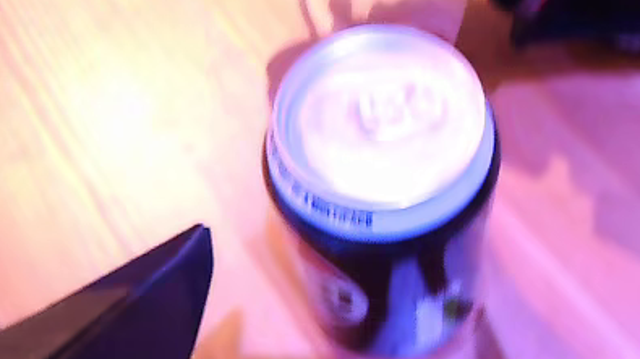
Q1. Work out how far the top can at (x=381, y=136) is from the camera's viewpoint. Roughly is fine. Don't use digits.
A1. one hundred eighty-three millimetres

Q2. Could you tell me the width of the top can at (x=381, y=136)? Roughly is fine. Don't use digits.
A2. fifty-seven millimetres

